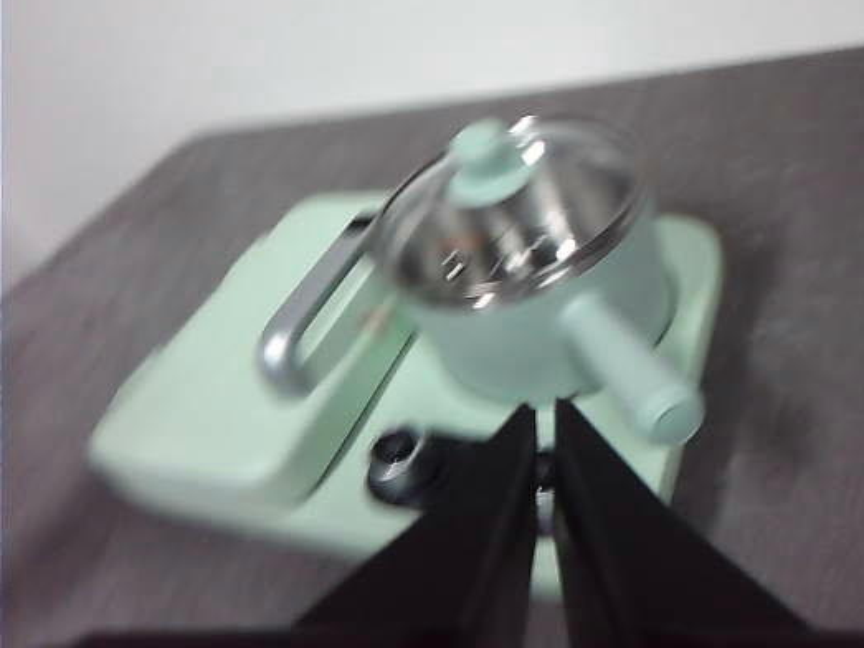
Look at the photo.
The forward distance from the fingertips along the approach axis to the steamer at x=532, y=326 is 22 centimetres.
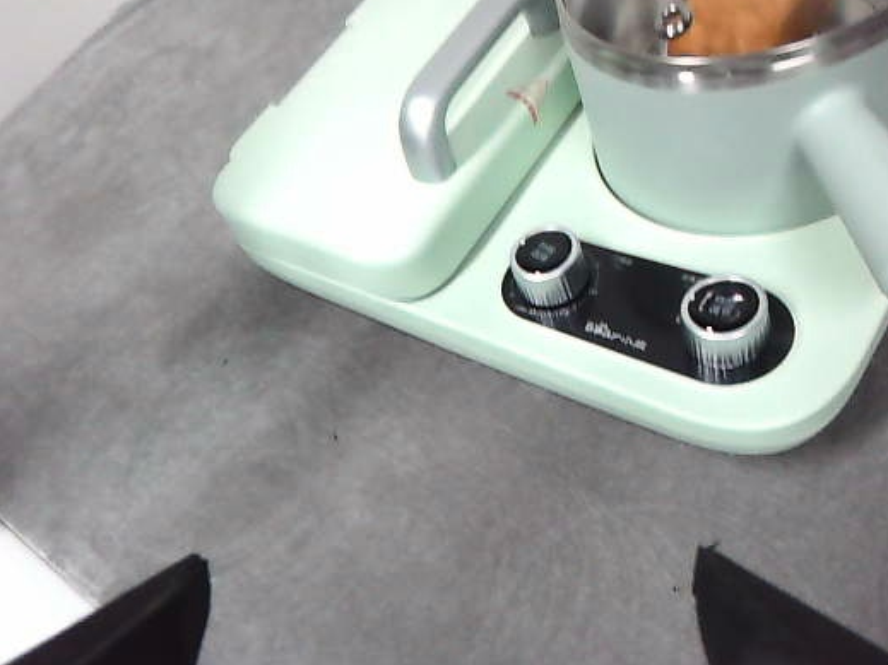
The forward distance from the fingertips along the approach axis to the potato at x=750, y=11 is 23 centimetres.
